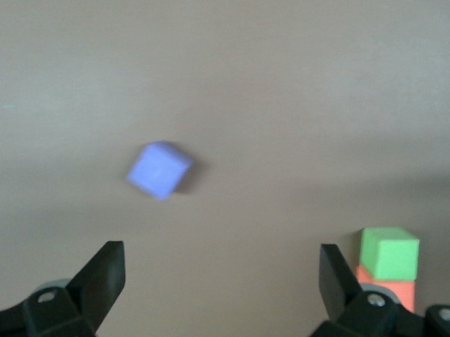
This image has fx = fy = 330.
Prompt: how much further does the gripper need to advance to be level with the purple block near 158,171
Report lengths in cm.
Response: 29.7cm

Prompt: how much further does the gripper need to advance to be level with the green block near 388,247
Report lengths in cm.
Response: 29.4cm

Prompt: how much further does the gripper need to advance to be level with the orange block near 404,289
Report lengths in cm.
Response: 29.5cm

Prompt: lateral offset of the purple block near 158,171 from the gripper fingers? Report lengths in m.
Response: 0.109m to the left

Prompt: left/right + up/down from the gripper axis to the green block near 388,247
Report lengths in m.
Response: 0.215m to the right and 0.123m down

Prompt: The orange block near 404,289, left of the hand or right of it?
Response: Right

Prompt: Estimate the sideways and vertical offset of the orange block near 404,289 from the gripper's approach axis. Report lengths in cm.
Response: 24.1cm to the right and 18.7cm down

